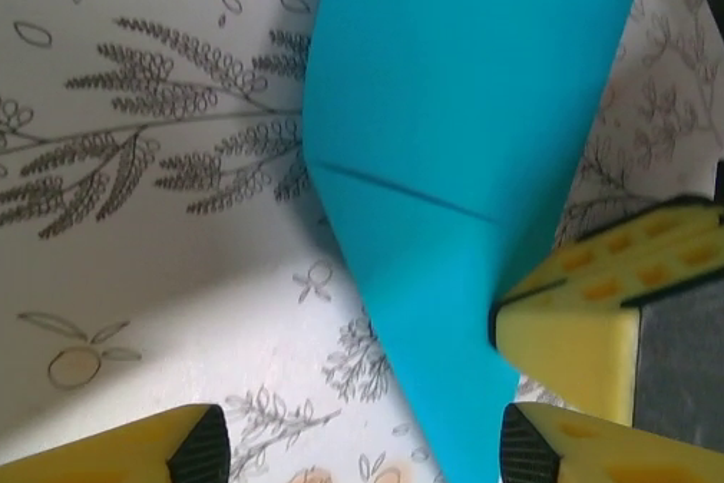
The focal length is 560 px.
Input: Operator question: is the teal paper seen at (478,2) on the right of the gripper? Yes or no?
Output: yes
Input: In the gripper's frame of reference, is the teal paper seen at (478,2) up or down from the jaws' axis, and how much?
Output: up by 2.4 inches
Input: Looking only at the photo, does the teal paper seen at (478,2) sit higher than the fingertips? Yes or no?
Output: yes
